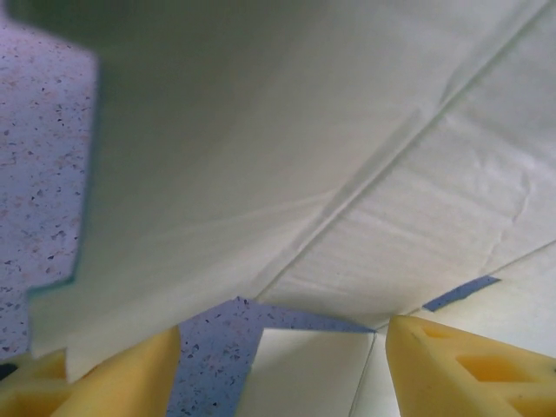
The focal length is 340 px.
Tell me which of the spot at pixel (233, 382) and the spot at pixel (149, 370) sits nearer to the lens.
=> The spot at pixel (149, 370).
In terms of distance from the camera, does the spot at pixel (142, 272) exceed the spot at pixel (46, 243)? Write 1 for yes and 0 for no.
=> 0
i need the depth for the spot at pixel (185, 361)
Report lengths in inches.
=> 5.9in.
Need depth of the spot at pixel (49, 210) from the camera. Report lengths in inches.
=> 6.4in.
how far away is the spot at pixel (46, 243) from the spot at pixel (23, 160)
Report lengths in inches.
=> 1.9in.
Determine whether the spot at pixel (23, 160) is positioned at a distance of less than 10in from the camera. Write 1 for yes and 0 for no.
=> 1
